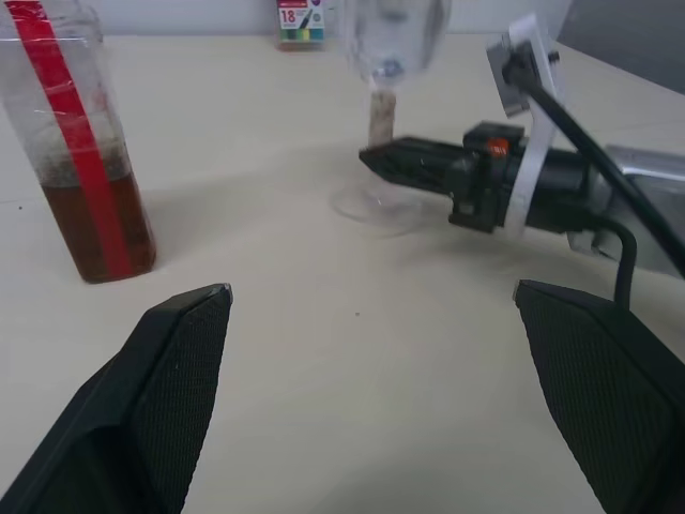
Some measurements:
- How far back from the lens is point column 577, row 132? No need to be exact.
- ~0.18 meters
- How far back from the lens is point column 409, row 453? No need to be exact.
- ~0.18 meters
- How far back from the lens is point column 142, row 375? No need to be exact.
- ~0.06 meters
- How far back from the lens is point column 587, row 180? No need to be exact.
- ~0.21 meters
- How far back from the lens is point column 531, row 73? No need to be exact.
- ~0.20 meters
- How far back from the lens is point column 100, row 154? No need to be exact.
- ~0.20 meters
